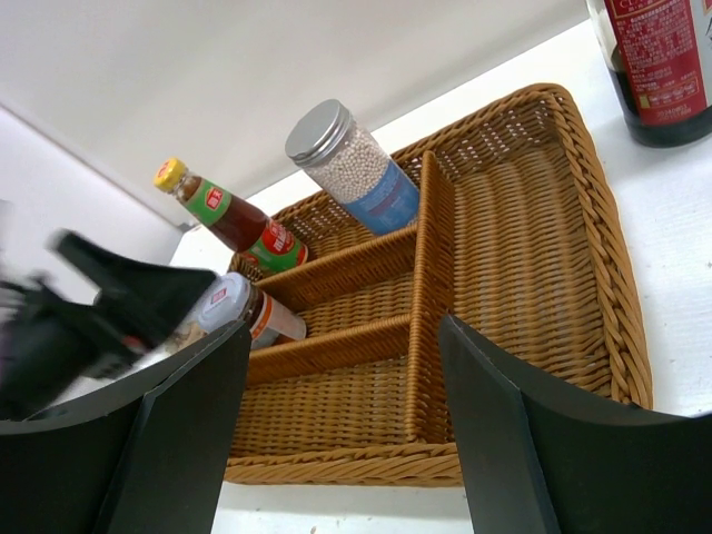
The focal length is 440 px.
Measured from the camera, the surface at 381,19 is five hundred twenty-five millimetres away.
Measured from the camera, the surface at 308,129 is three hundred thirty-nine millimetres away.
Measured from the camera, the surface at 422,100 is six hundred five millimetres away.
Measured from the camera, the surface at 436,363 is two hundred ninety-nine millimetres away.
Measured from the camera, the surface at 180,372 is ninety-six millimetres away.
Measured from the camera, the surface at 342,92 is six hundred twenty-one millimetres away.
